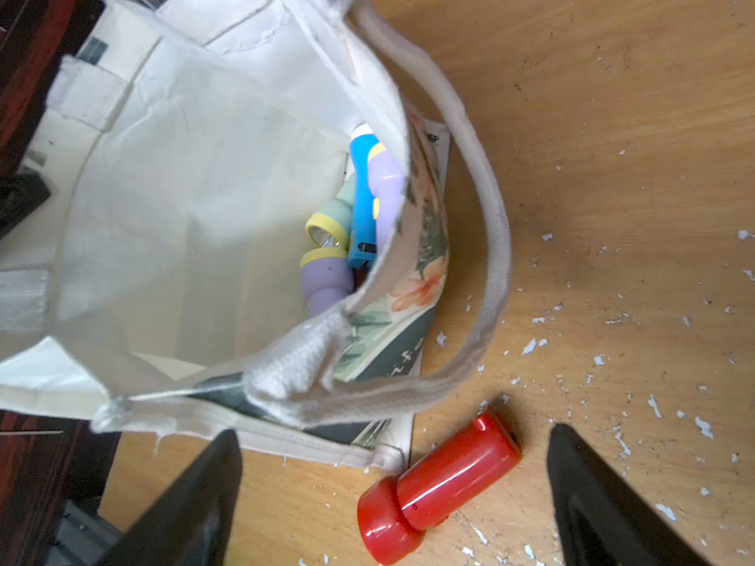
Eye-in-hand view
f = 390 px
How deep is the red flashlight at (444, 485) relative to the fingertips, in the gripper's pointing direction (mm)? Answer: 100
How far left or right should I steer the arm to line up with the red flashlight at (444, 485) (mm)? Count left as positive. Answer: -37
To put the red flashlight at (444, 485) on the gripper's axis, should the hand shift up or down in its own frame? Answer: down
